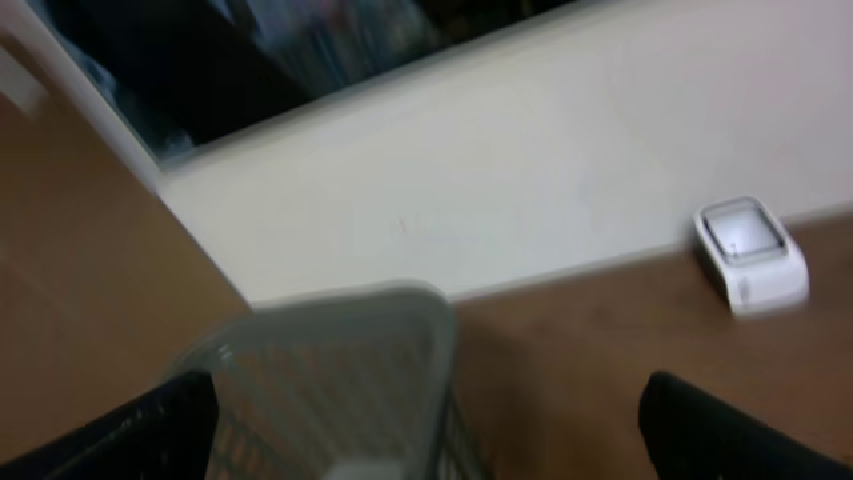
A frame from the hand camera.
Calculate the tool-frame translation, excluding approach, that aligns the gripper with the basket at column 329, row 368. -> 0.103 m left; 0.244 m down.
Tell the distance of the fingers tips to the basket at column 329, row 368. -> 0.381 m.
